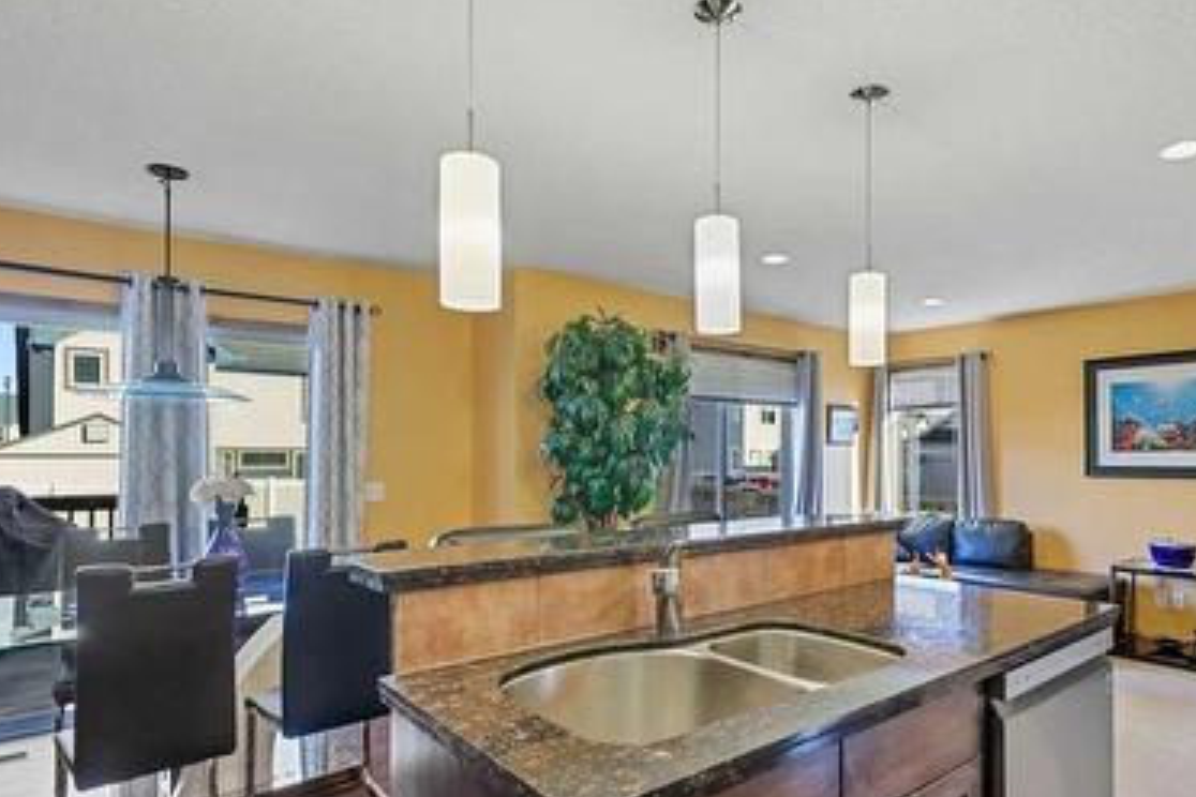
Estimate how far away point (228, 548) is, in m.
3.039
